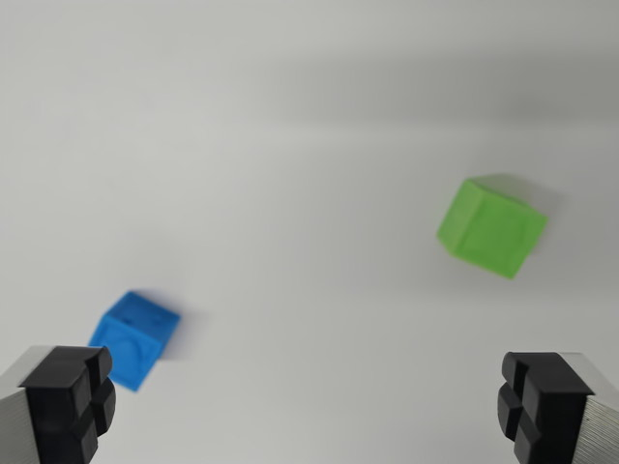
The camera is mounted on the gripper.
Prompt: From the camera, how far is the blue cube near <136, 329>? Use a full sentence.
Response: The blue cube near <136, 329> lies at roughly 410 mm from the camera.

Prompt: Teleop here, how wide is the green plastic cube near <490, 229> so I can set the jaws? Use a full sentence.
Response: To fit around the green plastic cube near <490, 229>, the fingers should spread 70 mm.

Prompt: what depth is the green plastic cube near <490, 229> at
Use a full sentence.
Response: The camera is separated from the green plastic cube near <490, 229> by 374 mm.

